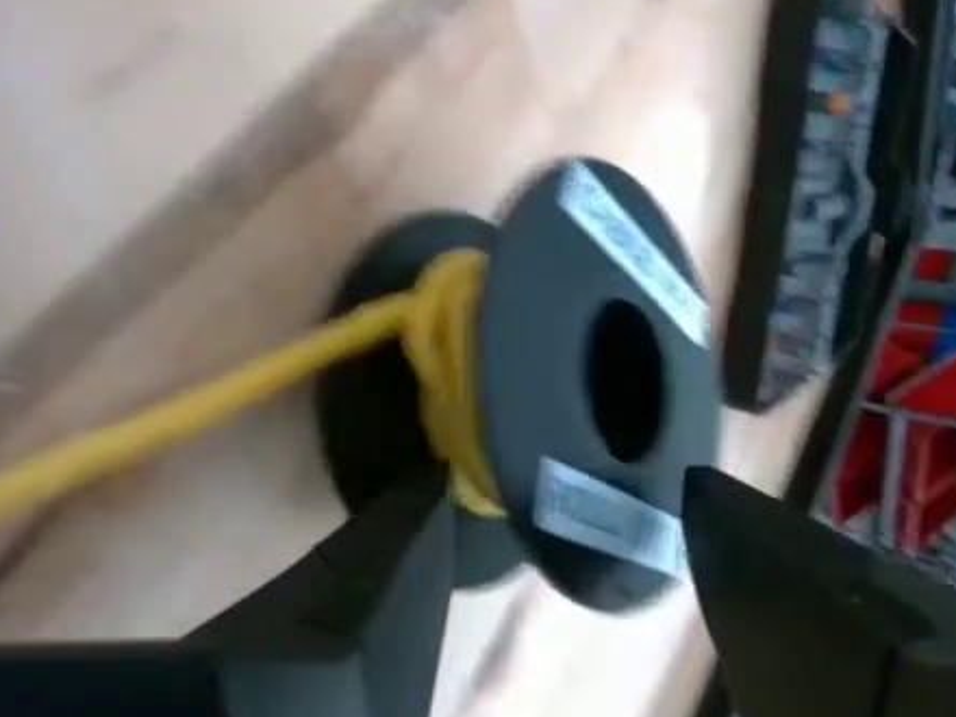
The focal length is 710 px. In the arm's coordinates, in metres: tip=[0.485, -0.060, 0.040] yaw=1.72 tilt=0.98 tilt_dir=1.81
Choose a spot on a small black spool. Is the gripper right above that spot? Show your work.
Small black spool: at (379, 453)
Where the gripper would land: (574, 490)
Error right in the picture ≈ -0.010 m
Error up in the picture ≈ 0.002 m
Picture right, in the arm's axes = (cos(yaw), sin(yaw)) = (cos(1.72), sin(1.72)) = (-0.149, 0.989)
Picture up, in the arm's axes = (-sin(yaw), cos(yaw)) = (-0.989, -0.149)
Move = error right × picture right + error up × picture up = -0.010 × (-0.149, 0.989) + 0.002 × (-0.989, -0.149) = (0.000, -0.010) m
Goal = tip + move = (0.485, -0.060) + (0.000, -0.010) = (0.485, -0.070) m
Length of the move = √(0.000² + (-0.010)²) = 0.010 m
Lined up (within 0.02 m)? 0.010 < 0.02, so yes
